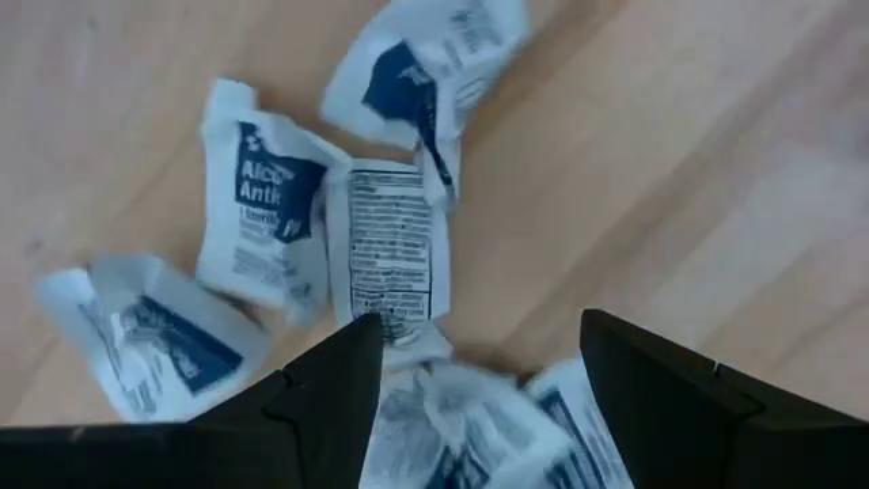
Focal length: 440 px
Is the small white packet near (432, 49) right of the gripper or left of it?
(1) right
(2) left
2
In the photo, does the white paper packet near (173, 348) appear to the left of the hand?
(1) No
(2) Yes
2
